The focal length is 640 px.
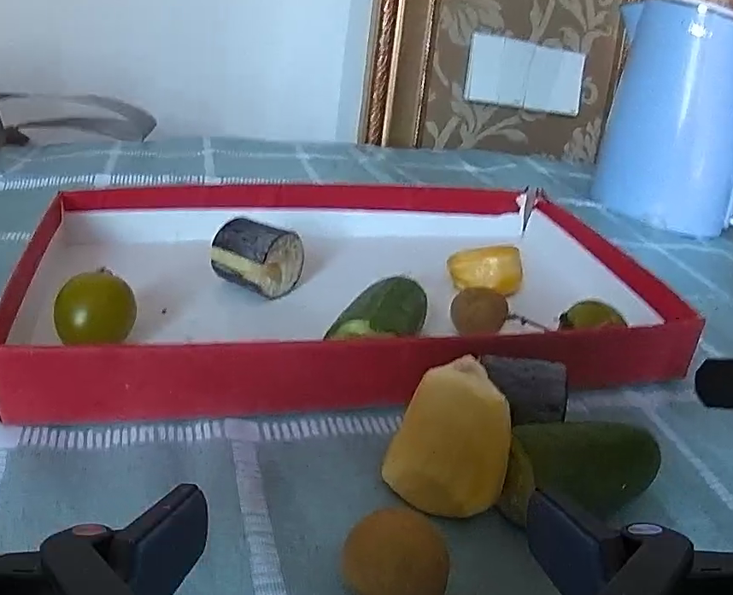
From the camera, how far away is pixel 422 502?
19.5cm

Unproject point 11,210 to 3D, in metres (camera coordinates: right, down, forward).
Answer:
(-0.255, -0.067, 0.409)

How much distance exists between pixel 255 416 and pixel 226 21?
2.182 feet

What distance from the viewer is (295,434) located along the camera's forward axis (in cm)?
22.8

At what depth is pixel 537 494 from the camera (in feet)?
0.415

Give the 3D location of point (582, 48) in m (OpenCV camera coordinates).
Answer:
(0.296, -0.349, 0.804)

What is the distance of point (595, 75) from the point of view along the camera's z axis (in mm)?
827

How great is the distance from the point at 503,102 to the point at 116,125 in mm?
486

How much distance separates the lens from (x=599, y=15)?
2.591 feet

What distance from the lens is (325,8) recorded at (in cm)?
77.8

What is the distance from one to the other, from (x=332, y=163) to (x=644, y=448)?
0.464 m

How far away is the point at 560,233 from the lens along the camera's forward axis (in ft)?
1.342

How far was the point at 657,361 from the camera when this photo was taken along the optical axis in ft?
0.923

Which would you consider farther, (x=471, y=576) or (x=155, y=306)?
(x=155, y=306)

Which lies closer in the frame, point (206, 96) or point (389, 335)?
point (389, 335)

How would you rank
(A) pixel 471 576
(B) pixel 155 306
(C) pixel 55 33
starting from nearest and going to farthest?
1. (A) pixel 471 576
2. (B) pixel 155 306
3. (C) pixel 55 33

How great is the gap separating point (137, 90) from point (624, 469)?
0.747m
